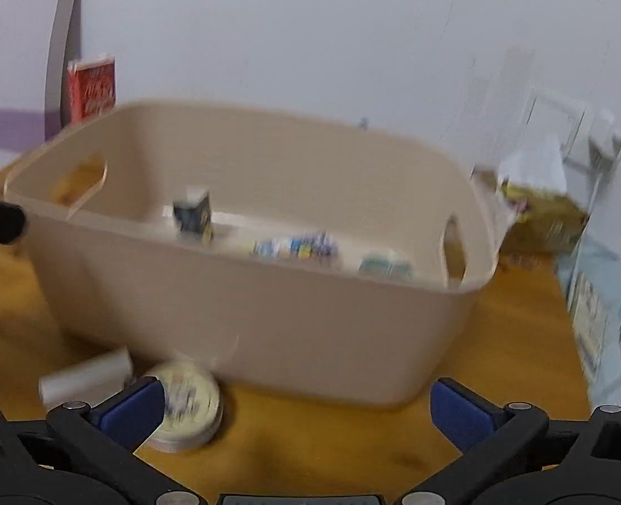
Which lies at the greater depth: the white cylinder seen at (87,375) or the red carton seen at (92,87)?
I'd go with the red carton.
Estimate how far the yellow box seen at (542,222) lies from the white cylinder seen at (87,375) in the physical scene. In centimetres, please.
~44.8 cm
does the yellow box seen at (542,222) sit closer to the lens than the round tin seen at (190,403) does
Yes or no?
No.
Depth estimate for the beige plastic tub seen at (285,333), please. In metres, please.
Estimated at 0.205 m.
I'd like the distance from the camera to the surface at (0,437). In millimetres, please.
61 mm, roughly.
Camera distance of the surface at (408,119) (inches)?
Approximately 22.6 in.
